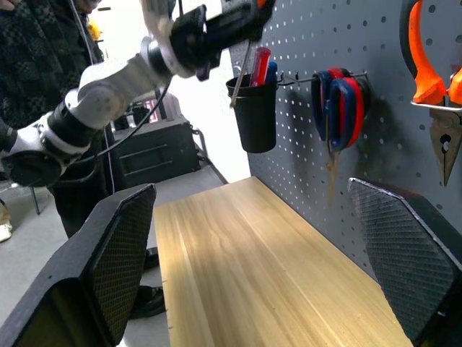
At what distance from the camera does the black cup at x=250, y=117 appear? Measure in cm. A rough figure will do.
The depth is 43 cm.
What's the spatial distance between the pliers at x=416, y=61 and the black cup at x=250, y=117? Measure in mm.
257 mm
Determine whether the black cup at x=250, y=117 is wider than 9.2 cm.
no
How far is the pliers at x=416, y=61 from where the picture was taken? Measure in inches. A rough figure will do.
Approximately 8 in.
